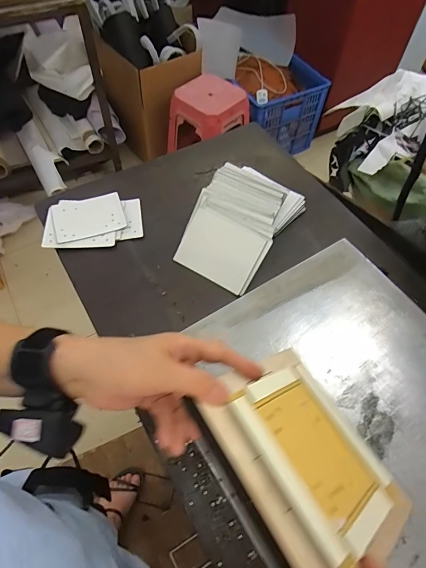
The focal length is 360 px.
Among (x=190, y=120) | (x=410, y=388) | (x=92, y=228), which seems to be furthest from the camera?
(x=190, y=120)

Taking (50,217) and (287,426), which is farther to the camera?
(50,217)

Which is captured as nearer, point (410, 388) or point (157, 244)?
point (410, 388)

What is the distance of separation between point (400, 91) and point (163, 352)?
1.105m

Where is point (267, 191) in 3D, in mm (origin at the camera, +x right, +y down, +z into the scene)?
(79, -136, 535)

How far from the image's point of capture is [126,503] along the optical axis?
1.112m

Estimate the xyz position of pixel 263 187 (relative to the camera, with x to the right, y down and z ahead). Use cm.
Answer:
(7.5, -14.4, 54.2)

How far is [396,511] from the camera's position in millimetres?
306

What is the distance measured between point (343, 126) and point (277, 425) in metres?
1.369

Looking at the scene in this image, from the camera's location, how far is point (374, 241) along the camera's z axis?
55.1cm

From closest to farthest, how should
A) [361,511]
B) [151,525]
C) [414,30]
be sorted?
1. [361,511]
2. [151,525]
3. [414,30]

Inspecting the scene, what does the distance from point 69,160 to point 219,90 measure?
0.792 m

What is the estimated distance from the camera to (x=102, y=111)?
191.0cm

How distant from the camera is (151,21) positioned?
1.926 meters

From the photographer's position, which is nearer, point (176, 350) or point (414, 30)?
point (176, 350)

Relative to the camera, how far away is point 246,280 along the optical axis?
0.492m

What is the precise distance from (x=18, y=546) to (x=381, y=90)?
53.11 inches

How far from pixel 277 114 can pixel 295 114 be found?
120 millimetres

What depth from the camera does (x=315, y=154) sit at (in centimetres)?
220.4

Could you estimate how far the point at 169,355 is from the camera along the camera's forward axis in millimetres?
297

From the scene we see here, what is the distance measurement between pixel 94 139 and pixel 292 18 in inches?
48.69

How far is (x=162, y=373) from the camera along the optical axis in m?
0.288

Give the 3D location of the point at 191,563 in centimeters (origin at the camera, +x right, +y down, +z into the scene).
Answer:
(-6.2, 80.9, 105.6)
